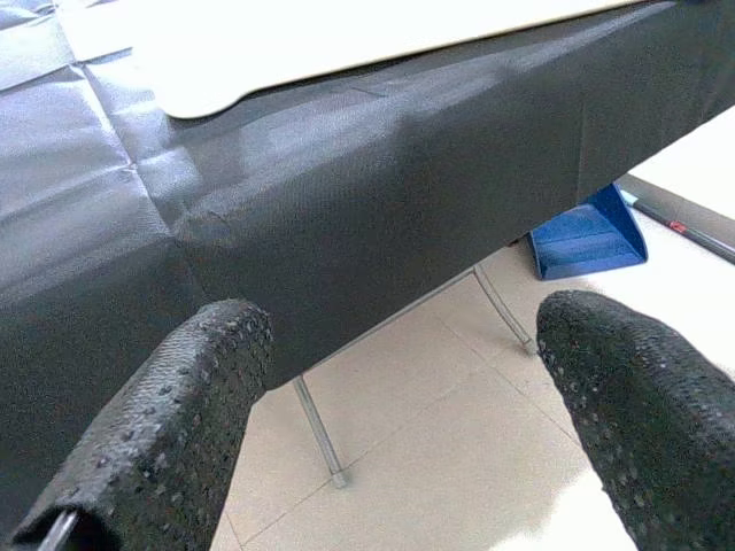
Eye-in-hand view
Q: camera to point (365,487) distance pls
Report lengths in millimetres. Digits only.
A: 836
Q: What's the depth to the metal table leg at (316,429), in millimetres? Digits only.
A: 852
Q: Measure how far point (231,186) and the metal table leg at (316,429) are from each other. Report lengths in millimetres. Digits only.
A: 705
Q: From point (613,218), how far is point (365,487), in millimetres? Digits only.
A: 819
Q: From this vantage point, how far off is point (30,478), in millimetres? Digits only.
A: 216
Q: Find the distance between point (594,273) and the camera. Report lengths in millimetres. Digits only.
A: 1089
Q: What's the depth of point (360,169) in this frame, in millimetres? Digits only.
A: 238
